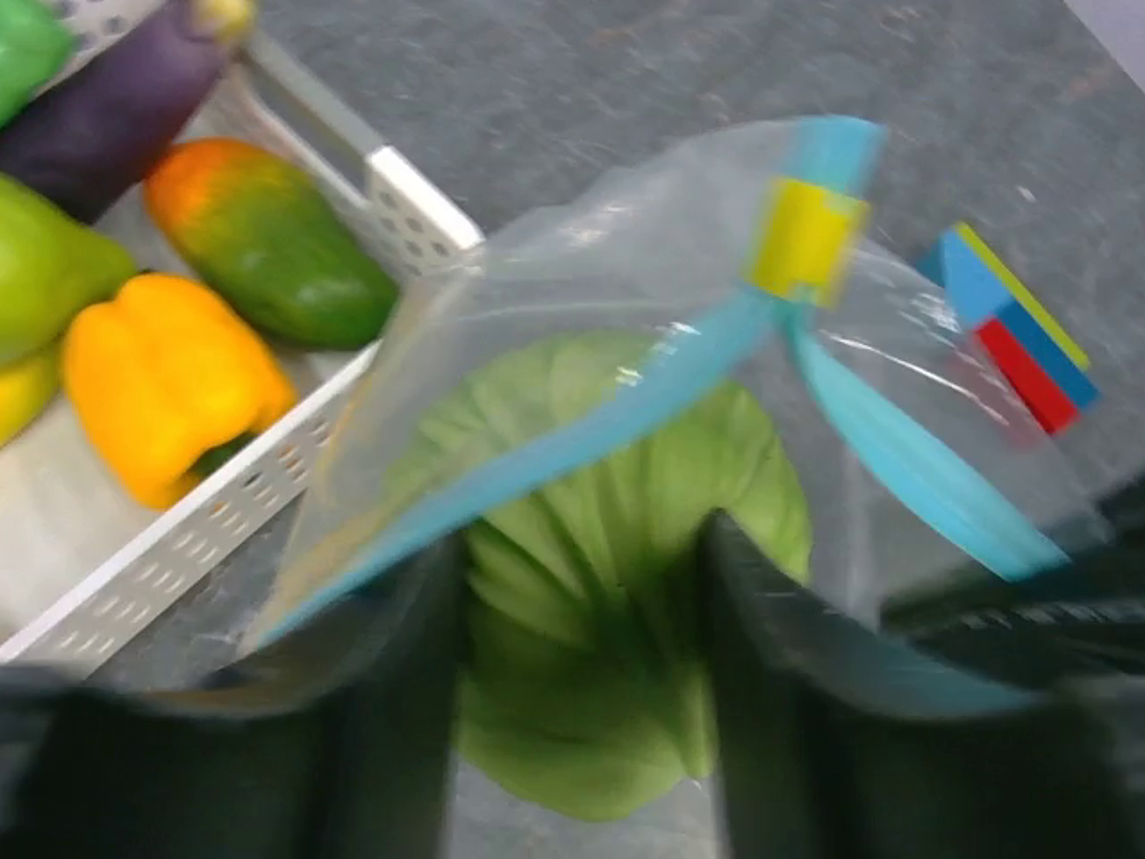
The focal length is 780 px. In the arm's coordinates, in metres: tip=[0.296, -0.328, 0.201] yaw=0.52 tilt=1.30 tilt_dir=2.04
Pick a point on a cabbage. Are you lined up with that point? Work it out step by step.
Cabbage: at (584, 679)
Spot straight below the gripper: (588, 528)
Offset right in the image ≈ -0.002 m
Offset up in the image ≈ -0.029 m
Image right, in the arm's axes = (cos(yaw), sin(yaw)) = (cos(0.52), sin(0.52)) = (0.868, 0.497)
Image up, in the arm's axes = (-sin(yaw), cos(yaw)) = (-0.497, 0.868)
Move = offset right · image right + offset up · image up = -0.002 · (0.868, 0.497) + (-0.029) · (-0.497, 0.868) = (0.013, -0.026) m
Goal = tip + move = (0.296, -0.328) + (0.013, -0.026) = (0.309, -0.354) m
Distance to move = √(0.013² + (-0.026)²) = 0.029 m
Lined up (within 0.02 m)? 0.029 ≥ 0.02, so no
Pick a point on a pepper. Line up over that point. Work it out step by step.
Pepper: at (178, 385)
Spot straight below the gripper: (588, 528)
Offset right in the image ≈ -0.120 m
Offset up in the image ≈ 0.076 m
Image right, in the arm's axes = (cos(yaw), sin(yaw)) = (cos(0.52), sin(0.52)) = (0.868, 0.497)
Image up, in the arm's axes = (-sin(yaw), cos(yaw)) = (-0.497, 0.868)
Move = offset right · image right + offset up · image up = -0.120 · (0.868, 0.497) + 0.076 · (-0.497, 0.868) = (-0.142, 0.006) m
Goal = tip + move = (0.296, -0.328) + (-0.142, 0.006) = (0.154, -0.322) m
Distance to move = √((-0.142)² + 0.006²) = 0.142 m
Lined up already (within 0.02 m)? 0.142 ≥ 0.02, so no
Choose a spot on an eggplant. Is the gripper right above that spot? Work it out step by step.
Eggplant: at (77, 147)
Spot straight below the gripper: (588, 528)
Offset right in the image ≈ -0.173 m
Offset up in the image ≈ 0.168 m
Image right, in the arm's axes = (cos(yaw), sin(yaw)) = (cos(0.52), sin(0.52)) = (0.868, 0.497)
Image up, in the arm's axes = (-sin(yaw), cos(yaw)) = (-0.497, 0.868)
Move = offset right · image right + offset up · image up = -0.173 · (0.868, 0.497) + 0.168 · (-0.497, 0.868) = (-0.234, 0.060) m
Goal = tip + move = (0.296, -0.328) + (-0.234, 0.060) = (0.062, -0.268) m
Distance to move = √((-0.234)² + 0.060²) = 0.242 m
Lined up (within 0.02 m)? 0.242 ≥ 0.02, so no
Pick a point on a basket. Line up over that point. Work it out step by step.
Basket: at (25, 555)
Spot straight below the gripper: (588, 528)
Offset right in the image ≈ -0.188 m
Offset up in the image ≈ 0.033 m, after correcting for the viewing angle (in raw pixels, the point is below the landing spot)
Image right, in the arm's axes = (cos(yaw), sin(yaw)) = (cos(0.52), sin(0.52)) = (0.868, 0.497)
Image up, in the arm's axes = (-sin(yaw), cos(yaw)) = (-0.497, 0.868)
Move = offset right · image right + offset up · image up = -0.188 · (0.868, 0.497) + 0.033 · (-0.497, 0.868) = (-0.180, -0.065) m
Goal = tip + move = (0.296, -0.328) + (-0.180, -0.065) = (0.116, -0.393) m
Distance to move = √((-0.180)² + (-0.065)²) = 0.191 m
Lined up already (within 0.02 m)? 0.191 ≥ 0.02, so no
